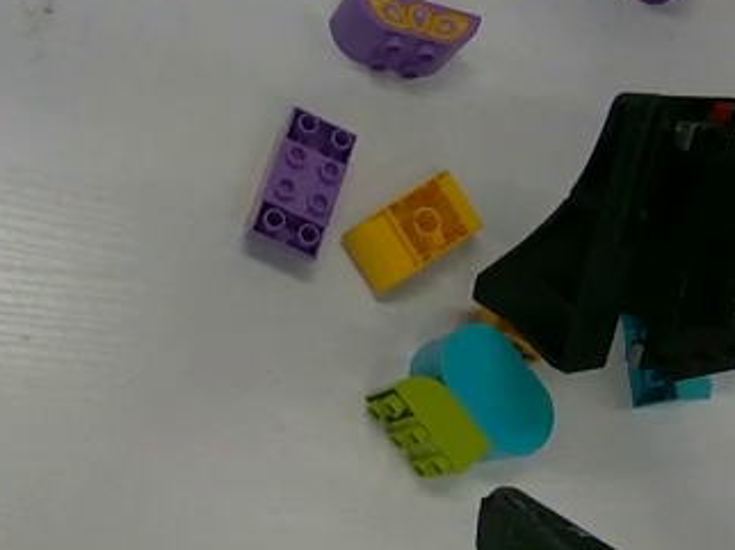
Would a leftward sideways sweep of the gripper, in the camera's view, be the direction that could clip the purple lego @ [391, 33]?
Answer:
no
If the right side of the image is trimmed away right up to the gripper, is the lime green lego @ [427, 423] removed?
Answer:
yes
When the gripper slides sideways to push the lime green lego @ [427, 423], which side of the gripper leads, right or left, from the camera's view?
Answer:
right
